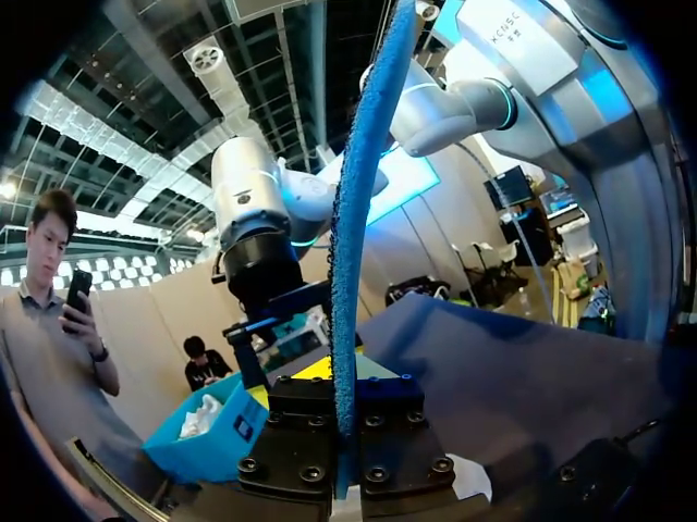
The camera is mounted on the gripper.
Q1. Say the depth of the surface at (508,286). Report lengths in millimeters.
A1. Roughly 1863 mm.

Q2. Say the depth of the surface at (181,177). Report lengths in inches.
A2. Roughly 149.5 in from the viewpoint.

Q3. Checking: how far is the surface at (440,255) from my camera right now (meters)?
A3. Its depth is about 2.126 m.

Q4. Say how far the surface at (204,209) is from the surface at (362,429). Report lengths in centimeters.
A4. 700.3 cm

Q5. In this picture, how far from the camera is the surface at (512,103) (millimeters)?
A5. It's 291 mm away.

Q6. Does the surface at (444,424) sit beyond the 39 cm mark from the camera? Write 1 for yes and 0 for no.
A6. 0

